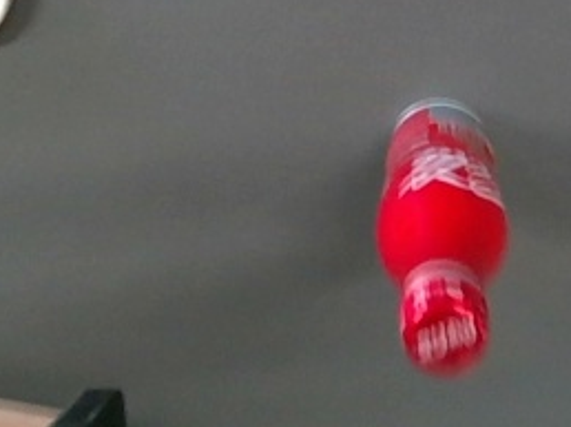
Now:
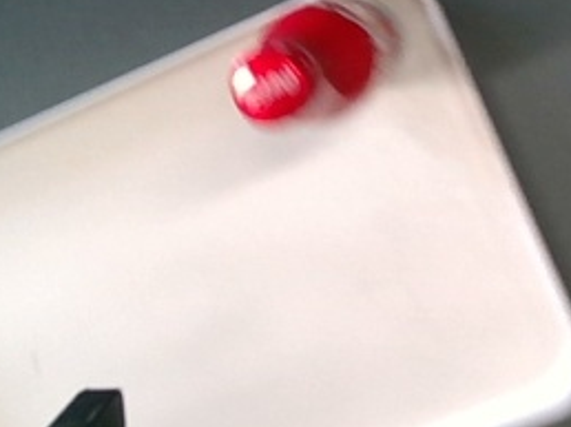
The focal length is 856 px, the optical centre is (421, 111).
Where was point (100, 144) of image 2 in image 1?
out of view
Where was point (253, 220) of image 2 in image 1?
out of view
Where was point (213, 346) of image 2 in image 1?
out of view
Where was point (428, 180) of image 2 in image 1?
out of view
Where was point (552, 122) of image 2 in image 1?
out of view
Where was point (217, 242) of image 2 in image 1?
out of view
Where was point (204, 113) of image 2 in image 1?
out of view
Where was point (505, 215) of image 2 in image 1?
out of view
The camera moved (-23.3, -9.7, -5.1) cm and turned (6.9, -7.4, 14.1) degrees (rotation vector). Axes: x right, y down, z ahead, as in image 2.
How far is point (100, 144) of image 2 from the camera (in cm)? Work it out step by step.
In image 1: out of view, so can't triangulate
Estimated depth: about 48.9 cm
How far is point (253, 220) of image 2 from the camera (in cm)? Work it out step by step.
In image 1: out of view, so can't triangulate
Estimated depth: about 48.7 cm
